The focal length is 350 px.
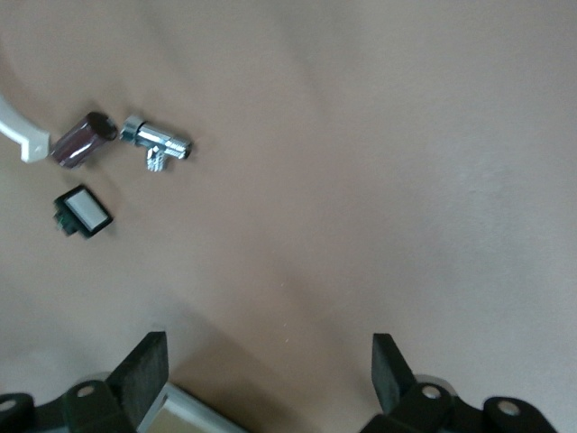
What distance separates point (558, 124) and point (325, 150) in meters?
0.167

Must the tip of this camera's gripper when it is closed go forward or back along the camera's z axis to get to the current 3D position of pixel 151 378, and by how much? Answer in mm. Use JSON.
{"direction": "back", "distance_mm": 29}

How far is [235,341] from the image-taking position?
1.443ft

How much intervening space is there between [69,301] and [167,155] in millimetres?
302

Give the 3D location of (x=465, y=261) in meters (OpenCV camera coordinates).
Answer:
(0.157, 0.037, 0.313)

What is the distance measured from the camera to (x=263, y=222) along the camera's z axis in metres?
0.341

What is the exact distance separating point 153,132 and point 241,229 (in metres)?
0.121

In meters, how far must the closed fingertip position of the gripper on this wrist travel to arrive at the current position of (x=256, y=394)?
0.373

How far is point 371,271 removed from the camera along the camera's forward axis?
341 mm

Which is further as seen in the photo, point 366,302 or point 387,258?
point 366,302

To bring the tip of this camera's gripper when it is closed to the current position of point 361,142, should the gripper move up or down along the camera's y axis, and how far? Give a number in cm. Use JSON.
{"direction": "up", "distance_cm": 12.5}

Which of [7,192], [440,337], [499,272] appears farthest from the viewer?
[7,192]

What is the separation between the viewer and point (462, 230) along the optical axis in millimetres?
299

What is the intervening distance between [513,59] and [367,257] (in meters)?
0.192

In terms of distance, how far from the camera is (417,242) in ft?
1.032

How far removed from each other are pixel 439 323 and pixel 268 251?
7.45 inches

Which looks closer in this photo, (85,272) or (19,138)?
(19,138)

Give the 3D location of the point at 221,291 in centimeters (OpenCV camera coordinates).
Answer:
(-8.1, 8.2, 40.2)

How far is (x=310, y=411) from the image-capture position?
0.478 meters

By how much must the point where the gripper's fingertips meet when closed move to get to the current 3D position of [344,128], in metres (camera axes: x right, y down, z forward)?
(0.053, -0.136, 0.115)

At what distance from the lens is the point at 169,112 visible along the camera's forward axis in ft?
1.006

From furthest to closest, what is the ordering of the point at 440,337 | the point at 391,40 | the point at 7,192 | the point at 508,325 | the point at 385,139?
the point at 7,192
the point at 440,337
the point at 508,325
the point at 385,139
the point at 391,40

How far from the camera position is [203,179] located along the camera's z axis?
1.092 feet

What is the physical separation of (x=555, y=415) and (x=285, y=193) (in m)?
0.382

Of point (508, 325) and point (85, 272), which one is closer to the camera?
point (508, 325)

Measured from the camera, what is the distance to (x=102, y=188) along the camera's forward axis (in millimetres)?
367

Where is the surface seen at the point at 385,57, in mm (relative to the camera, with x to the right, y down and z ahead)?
(67, -116, 248)
